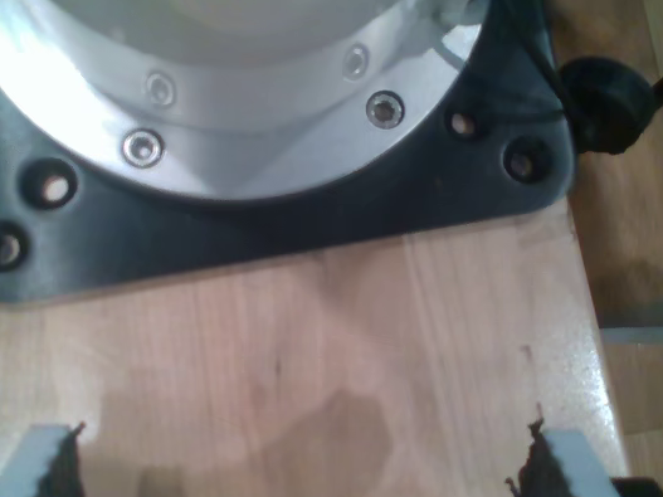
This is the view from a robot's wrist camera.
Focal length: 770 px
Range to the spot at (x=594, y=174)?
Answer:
It's roughly 99.6 centimeters from the lens.
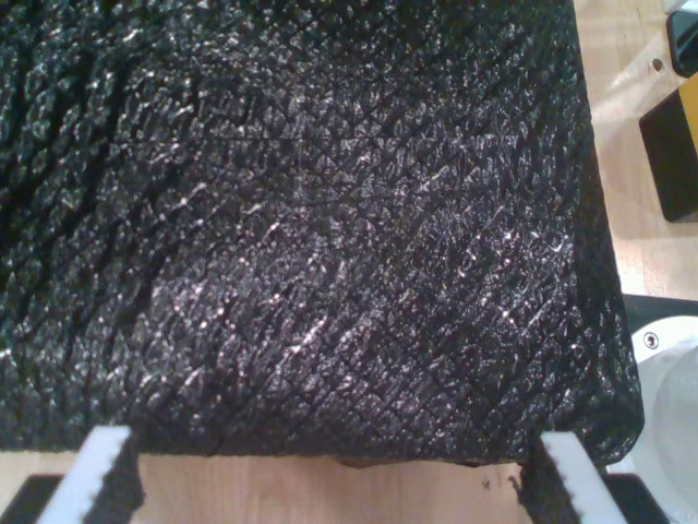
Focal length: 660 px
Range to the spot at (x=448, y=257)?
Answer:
It's roughly 23.5 centimeters from the lens.
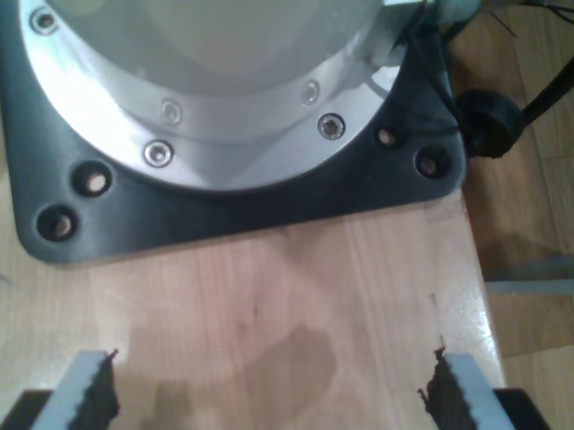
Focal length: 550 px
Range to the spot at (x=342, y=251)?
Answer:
It's roughly 18.3 centimeters from the lens.
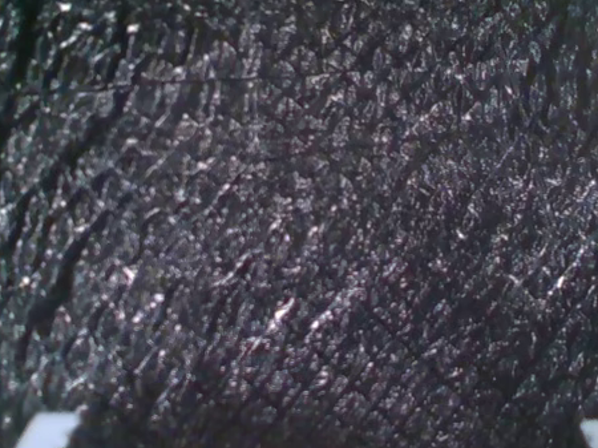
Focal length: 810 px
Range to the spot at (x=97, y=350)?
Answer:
It's roughly 20.1 centimeters from the lens.
